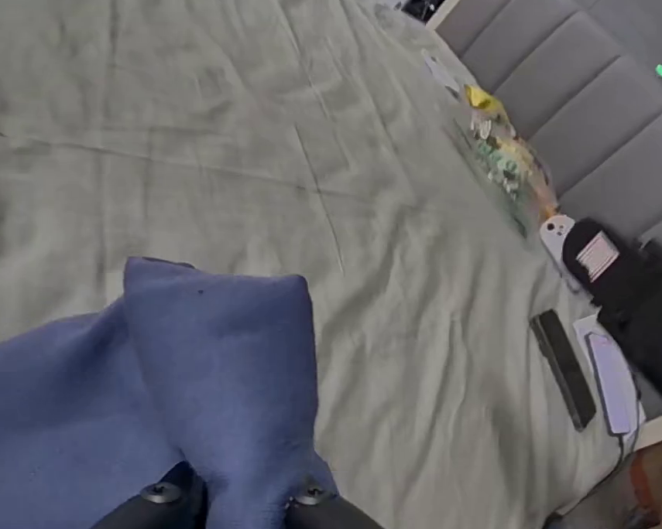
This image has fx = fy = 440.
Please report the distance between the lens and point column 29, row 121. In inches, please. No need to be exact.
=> 10 inches
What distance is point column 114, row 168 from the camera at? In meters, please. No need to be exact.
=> 0.29 meters
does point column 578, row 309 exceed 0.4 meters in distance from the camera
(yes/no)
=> yes
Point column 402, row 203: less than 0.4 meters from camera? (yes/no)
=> no
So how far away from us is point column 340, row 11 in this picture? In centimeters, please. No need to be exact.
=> 80 centimeters
